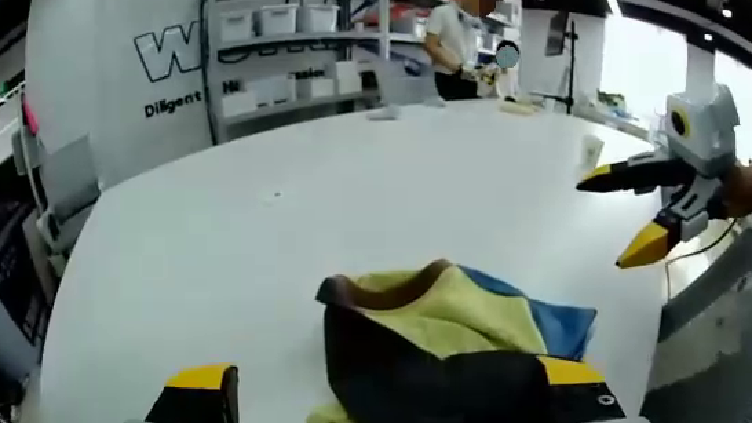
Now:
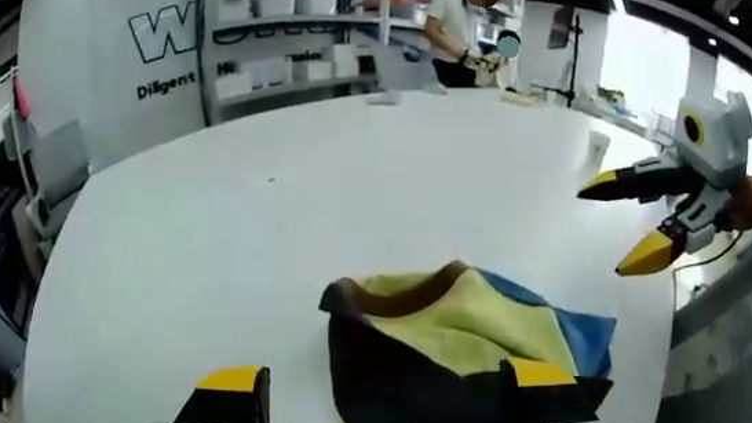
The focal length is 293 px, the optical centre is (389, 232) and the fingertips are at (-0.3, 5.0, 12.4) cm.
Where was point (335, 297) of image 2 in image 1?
[329, 290]
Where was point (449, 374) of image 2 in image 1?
[431, 357]
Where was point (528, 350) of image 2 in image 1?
[502, 335]
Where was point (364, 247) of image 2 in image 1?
[361, 250]
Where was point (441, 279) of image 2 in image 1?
[425, 275]
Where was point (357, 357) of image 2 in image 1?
[350, 342]
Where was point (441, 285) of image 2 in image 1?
[426, 281]
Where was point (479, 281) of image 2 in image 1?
[460, 276]
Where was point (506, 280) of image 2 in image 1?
[486, 275]
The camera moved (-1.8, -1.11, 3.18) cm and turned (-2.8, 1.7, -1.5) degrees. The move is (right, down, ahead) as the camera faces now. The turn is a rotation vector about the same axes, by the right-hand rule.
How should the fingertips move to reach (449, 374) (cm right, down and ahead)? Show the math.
Same point in image 1: (431, 357)
Lens distortion: too large to triangulate
Depth by eye ≈ 18.1 cm
Right of the camera ≈ 4.1 cm
Down from the camera ≈ 9.7 cm
From the fingertips = (right, down, depth) - fingertips = (4.1, 9.7, 18.1) - (-0.3, 5.0, 12.4) = (4.4, 4.7, 5.7) cm
Between the fingers? no
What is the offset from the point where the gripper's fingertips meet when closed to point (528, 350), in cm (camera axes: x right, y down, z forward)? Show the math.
Same point in image 1: (502, 335)
Lens distortion: too large to triangulate
Depth by eye ≈ 16.4 cm
Right of the camera ≈ 9.0 cm
Down from the camera ≈ 7.7 cm
From the fingertips = (right, down, depth) - fingertips = (9.0, 7.7, 16.4) - (-0.3, 5.0, 12.4) = (9.3, 2.7, 4.0) cm
Between the fingers? no
